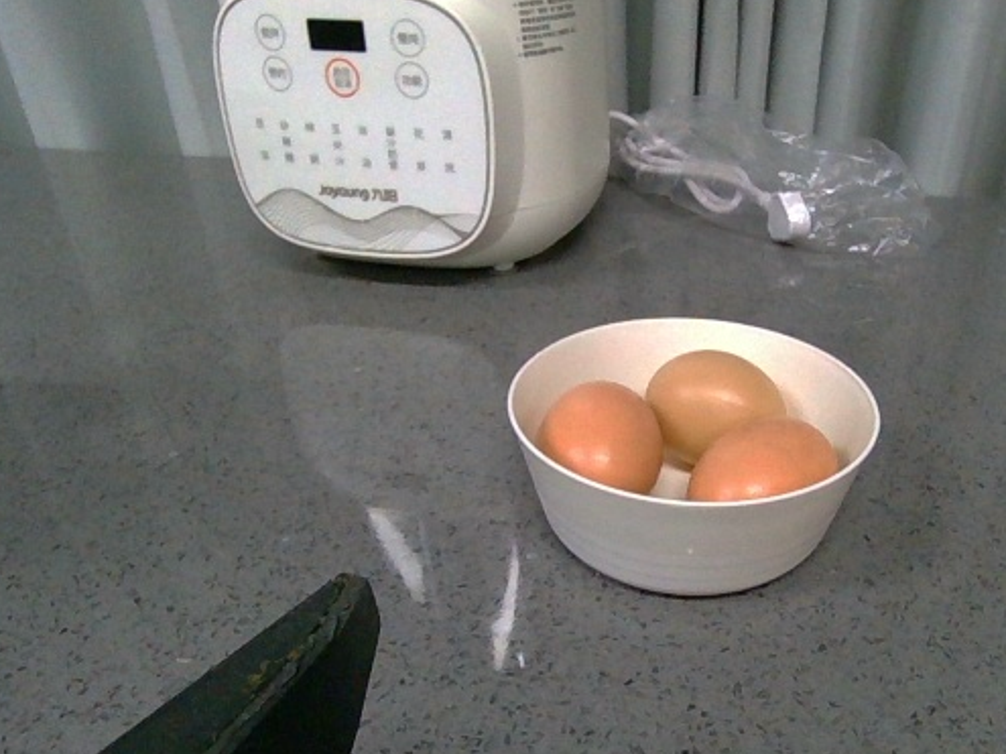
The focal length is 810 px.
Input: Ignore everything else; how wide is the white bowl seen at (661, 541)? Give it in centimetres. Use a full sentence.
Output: To grasp the white bowl seen at (661, 541), the gripper must open about 10.5 cm.
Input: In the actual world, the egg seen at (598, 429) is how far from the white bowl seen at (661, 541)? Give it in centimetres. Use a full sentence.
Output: The vector from the egg seen at (598, 429) to the white bowl seen at (661, 541) has a length of 4.9 cm.
